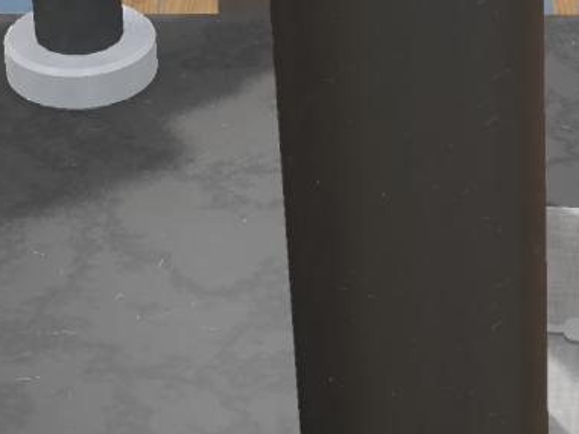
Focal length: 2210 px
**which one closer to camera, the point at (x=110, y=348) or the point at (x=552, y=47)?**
the point at (x=110, y=348)

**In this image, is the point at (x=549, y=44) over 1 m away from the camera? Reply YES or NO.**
YES

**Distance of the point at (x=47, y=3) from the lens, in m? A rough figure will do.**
about 1.6 m

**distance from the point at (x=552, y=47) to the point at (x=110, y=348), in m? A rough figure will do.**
about 0.5 m

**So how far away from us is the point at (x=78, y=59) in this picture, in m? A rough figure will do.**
about 1.6 m

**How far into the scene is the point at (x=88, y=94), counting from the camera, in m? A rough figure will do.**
about 1.6 m

